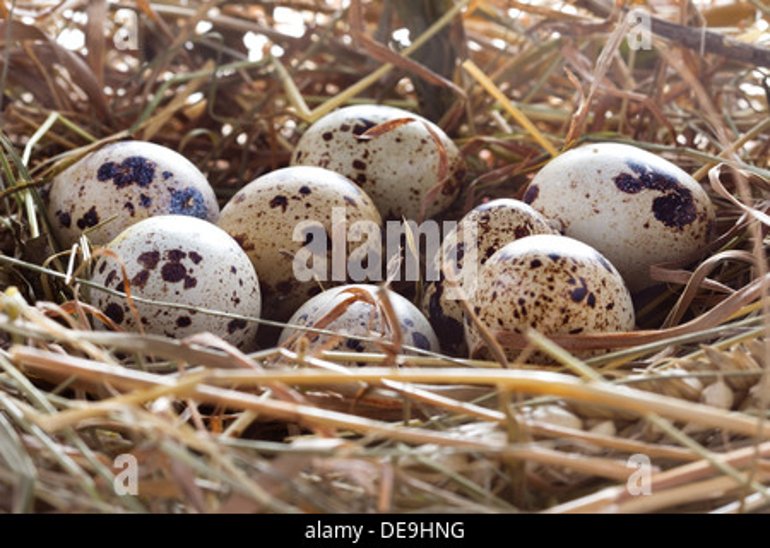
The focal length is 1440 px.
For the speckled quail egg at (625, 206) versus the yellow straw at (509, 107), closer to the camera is the speckled quail egg.
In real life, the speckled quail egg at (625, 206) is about 3.1 centimeters long.
